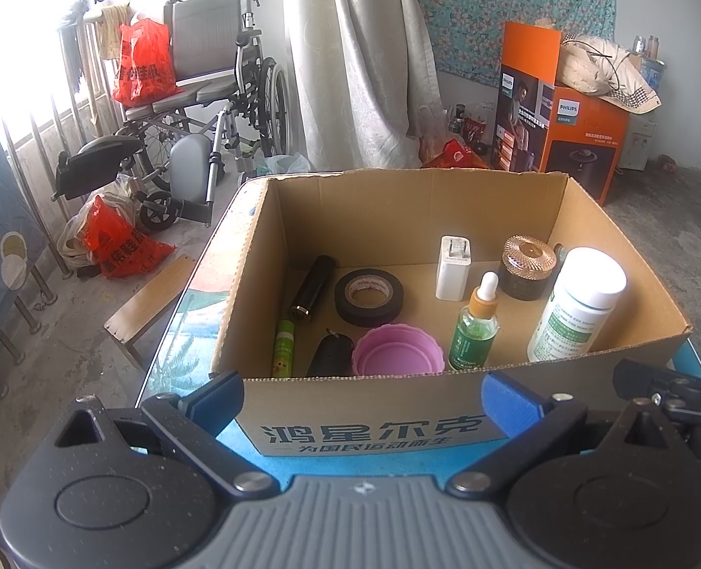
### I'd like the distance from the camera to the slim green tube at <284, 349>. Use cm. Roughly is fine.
31 cm.

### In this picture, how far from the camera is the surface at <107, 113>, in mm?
1404 mm.

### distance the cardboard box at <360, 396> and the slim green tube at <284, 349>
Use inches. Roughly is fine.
5 in.

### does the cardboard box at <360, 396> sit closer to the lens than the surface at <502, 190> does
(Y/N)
Y.

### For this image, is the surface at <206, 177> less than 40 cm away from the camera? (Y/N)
N.

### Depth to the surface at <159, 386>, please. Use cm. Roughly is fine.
30 cm.

